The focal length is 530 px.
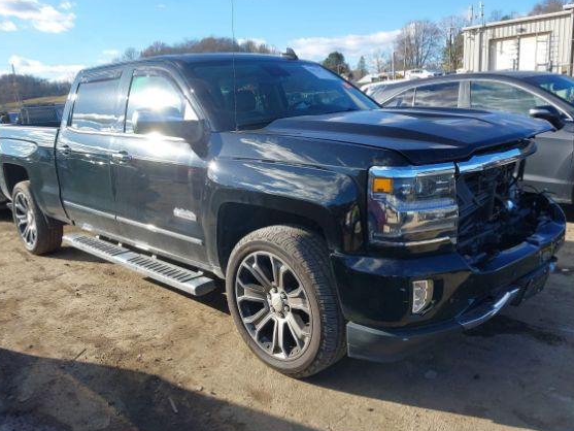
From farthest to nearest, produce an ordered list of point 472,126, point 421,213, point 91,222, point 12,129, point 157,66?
point 12,129 > point 91,222 > point 157,66 > point 472,126 > point 421,213

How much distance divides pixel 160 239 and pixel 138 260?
431 millimetres

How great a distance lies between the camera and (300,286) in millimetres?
3003

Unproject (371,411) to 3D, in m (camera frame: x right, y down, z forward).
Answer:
(0.46, 1.08, 2.91)

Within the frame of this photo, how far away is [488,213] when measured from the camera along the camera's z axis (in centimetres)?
318

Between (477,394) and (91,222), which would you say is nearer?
(477,394)

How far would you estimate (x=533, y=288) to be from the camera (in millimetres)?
3179

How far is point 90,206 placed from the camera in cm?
476

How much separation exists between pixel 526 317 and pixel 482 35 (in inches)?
1176

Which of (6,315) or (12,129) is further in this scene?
(12,129)

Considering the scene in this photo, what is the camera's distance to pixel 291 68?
14.2 ft

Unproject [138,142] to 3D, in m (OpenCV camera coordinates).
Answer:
(-1.13, -0.55, 4.00)

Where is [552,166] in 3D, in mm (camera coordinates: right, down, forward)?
(2893, -532, 5889)

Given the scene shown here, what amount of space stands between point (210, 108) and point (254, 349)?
1.62 metres

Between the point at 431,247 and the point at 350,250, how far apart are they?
1.31 ft

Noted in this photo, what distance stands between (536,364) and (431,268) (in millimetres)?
1231

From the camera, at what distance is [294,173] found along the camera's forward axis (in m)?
2.92

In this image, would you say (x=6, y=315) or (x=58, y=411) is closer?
(x=58, y=411)

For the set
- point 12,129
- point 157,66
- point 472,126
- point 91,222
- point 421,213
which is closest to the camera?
point 421,213

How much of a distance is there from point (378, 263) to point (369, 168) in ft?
1.55

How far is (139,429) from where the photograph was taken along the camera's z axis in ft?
9.18

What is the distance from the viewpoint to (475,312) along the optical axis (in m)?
2.80

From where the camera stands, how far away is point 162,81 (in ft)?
12.9
